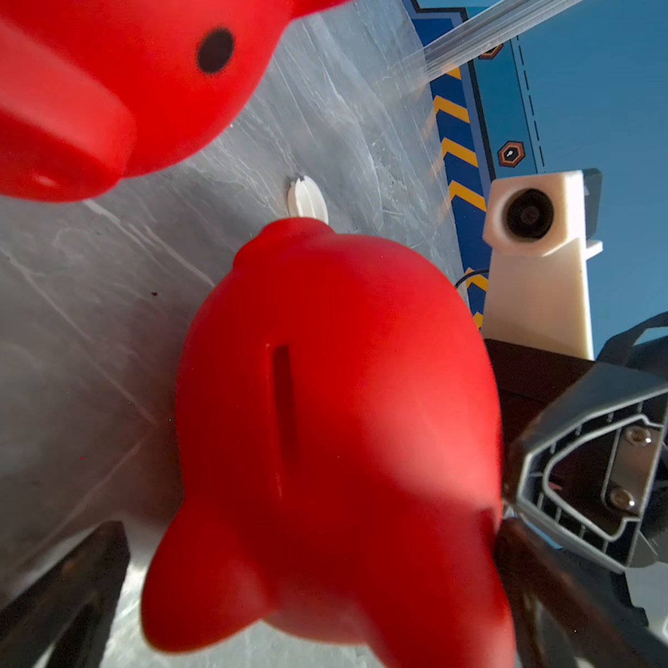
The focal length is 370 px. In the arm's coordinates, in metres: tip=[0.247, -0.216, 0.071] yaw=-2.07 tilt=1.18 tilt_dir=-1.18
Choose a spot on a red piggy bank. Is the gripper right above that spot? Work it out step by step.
Red piggy bank: at (330, 532)
Spot straight below the gripper: (313, 539)
Error right in the picture: about -0.009 m (measured parallel to the ground, though from here the point appears right of the landing spot)
Error up in the picture: about 0.003 m
Picture right, in the arm's axes = (cos(yaw), sin(yaw)) = (cos(-2.07), sin(-2.07)) = (-0.479, -0.878)
Picture up, in the arm's axes = (-sin(yaw), cos(yaw)) = (0.878, -0.479)
Move = error right * picture right + error up * picture up = -0.009 * (-0.479, -0.878) + 0.003 * (0.878, -0.479) = (0.007, 0.006) m
Goal = tip + move = (0.247, -0.216) + (0.007, 0.006) = (0.254, -0.210) m
Length of the move = sqrt(0.007^2 + 0.006^2) = 0.009 m
Lined up (within 0.02 m)? 0.009 < 0.02, so yes
